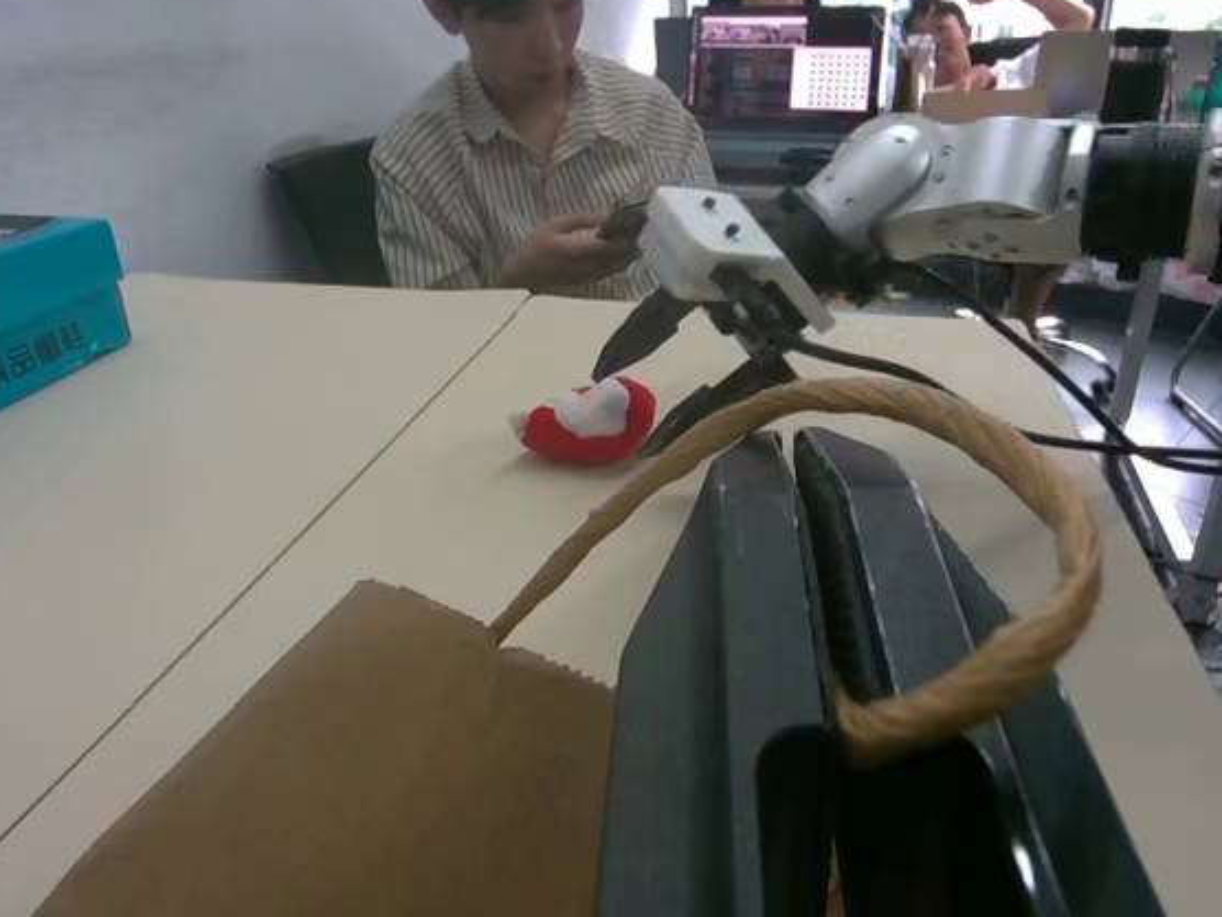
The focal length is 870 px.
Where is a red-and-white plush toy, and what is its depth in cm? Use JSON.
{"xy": [598, 423], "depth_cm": 48.3}
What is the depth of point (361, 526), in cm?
44.9
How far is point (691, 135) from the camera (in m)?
0.980
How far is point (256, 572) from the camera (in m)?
0.413
